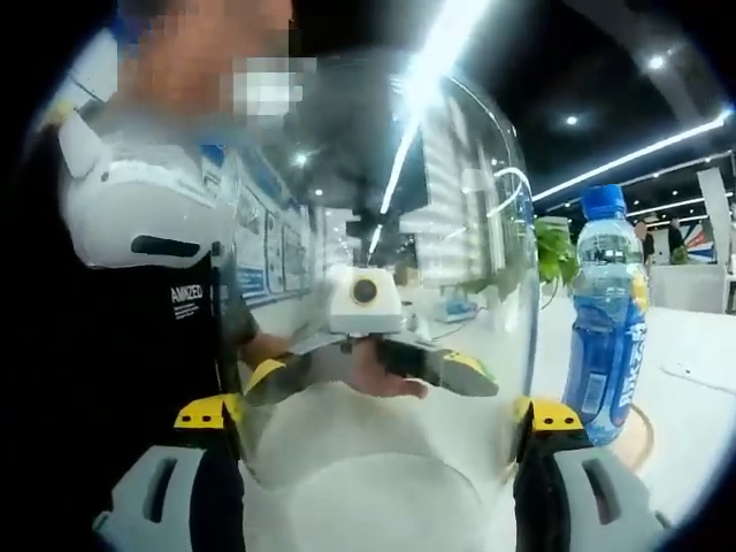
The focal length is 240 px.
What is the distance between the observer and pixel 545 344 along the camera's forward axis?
42.7cm

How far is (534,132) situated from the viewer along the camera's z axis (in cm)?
221.0

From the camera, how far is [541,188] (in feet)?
11.653

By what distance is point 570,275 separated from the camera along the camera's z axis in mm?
462

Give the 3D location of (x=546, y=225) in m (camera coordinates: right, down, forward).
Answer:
(0.416, -0.144, 0.486)

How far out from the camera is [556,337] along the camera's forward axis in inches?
18.00

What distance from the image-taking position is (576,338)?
14.0 centimetres

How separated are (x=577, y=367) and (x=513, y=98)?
292.2 cm

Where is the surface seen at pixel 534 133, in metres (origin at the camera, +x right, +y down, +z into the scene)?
(2.021, -1.951, 2.230)

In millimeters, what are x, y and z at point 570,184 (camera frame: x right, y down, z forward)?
(3456, -1789, 3080)

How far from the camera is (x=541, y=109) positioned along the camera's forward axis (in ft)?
5.766

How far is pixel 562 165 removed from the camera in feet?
8.740

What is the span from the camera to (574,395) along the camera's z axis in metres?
0.133
